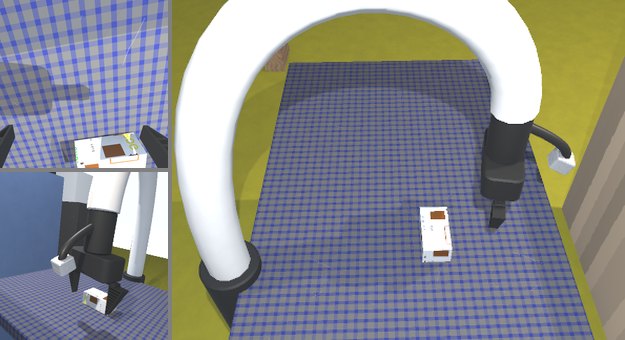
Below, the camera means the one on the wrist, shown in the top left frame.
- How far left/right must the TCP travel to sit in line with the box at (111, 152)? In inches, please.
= right: 1.8
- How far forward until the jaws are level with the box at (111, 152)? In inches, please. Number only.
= 1.3
